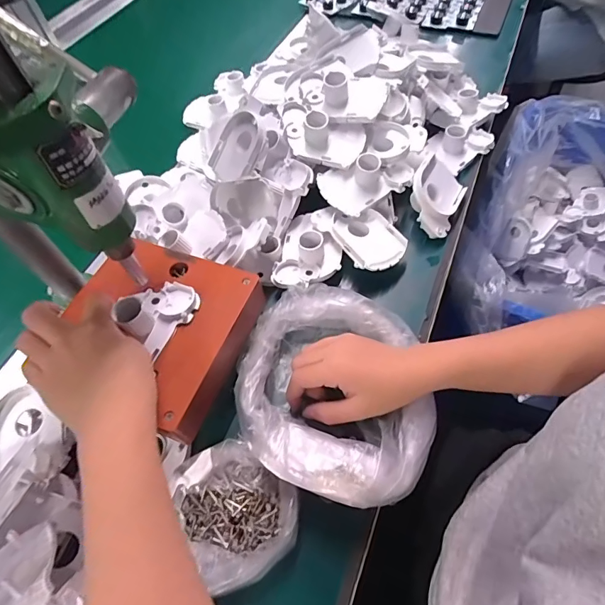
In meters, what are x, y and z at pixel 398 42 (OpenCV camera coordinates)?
(0.146, -0.394, 0.618)

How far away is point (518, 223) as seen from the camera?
788 mm

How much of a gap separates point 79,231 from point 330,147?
298 mm

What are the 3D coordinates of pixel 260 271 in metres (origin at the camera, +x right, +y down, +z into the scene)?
(-0.045, -0.034, 0.458)

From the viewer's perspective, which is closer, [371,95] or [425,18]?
[371,95]

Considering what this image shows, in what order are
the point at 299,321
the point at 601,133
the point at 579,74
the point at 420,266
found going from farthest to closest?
1. the point at 579,74
2. the point at 601,133
3. the point at 420,266
4. the point at 299,321

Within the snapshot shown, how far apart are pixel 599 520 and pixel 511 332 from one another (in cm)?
17.6

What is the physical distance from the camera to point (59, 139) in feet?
0.722

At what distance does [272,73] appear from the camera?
0.565m

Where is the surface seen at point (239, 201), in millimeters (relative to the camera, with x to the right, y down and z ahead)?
(-69, -111, 457)

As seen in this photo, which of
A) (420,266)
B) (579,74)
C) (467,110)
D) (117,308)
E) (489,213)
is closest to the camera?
(117,308)

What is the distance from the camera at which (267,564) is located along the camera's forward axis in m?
0.308

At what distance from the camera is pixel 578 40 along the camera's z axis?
3.112 ft

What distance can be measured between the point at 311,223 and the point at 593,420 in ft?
1.023

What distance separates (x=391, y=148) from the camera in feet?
1.574

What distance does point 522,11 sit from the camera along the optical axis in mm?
695

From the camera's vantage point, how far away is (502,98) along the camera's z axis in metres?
0.551

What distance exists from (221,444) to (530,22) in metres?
1.271

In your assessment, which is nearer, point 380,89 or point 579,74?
point 380,89

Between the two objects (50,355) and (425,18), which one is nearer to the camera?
(50,355)

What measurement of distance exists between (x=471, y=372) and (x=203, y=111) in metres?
0.508

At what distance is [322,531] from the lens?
0.329 meters

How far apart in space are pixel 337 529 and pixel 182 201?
377 mm
